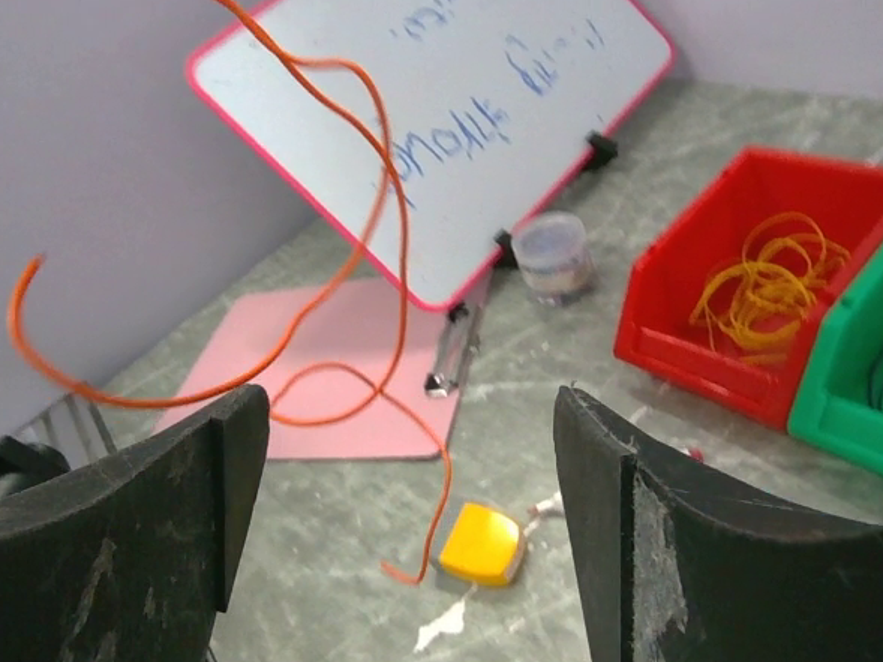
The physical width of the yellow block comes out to 0.046 m.
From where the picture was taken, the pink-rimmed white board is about 0.602 m away.
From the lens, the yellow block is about 0.393 m away.
